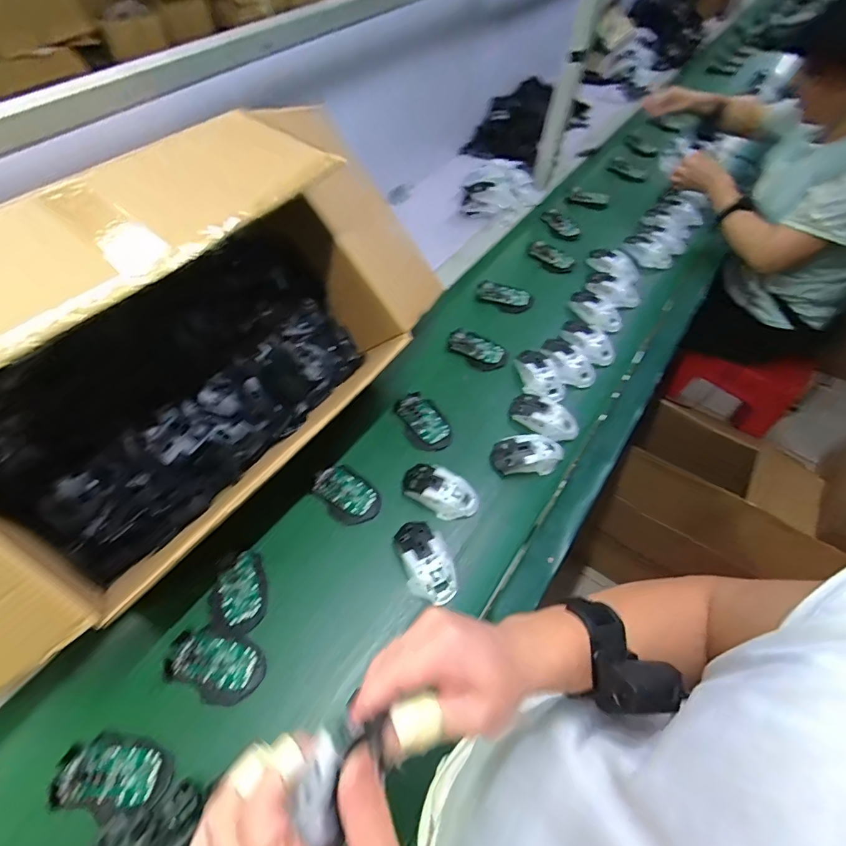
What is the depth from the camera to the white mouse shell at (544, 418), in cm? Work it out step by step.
Edge pixels: (510, 404), (579, 431)
True size across the line of sight: about 12.4 cm
Apparent size = sqrt((579 - 510)^2 + (431 - 404)^2) = 74 px
Focal length: about 460 px
Depth = focal length * true size / apparent size = 460 * 12.4 / 74 = 77.1 cm
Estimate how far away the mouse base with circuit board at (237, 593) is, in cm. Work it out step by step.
Edge pixels: (242, 552), (242, 635)
True size across the line of sight: about 11.1 cm
Apparent size = 635 - 552 = 83 px
Depth = focal length * true size / apparent size = 460 * 11.1 / 83 = 61.5 cm
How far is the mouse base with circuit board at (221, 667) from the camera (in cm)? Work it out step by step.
Edge pixels: (163, 667), (266, 667)
True size across the line of sight: about 12.5 cm
Apparent size = 266 - 163 = 103 px
Depth = focal length * true size / apparent size = 460 * 12.5 / 103 = 55.8 cm
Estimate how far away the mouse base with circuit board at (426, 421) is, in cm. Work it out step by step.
Edge pixels: (404, 396), (443, 448)
True size across the line of sight: about 11.0 cm
Apparent size = sqrt((443 - 404)^2 + (448 - 396)^2) = 65 px
Depth = focal length * true size / apparent size = 460 * 11.0 / 65 = 77.8 cm
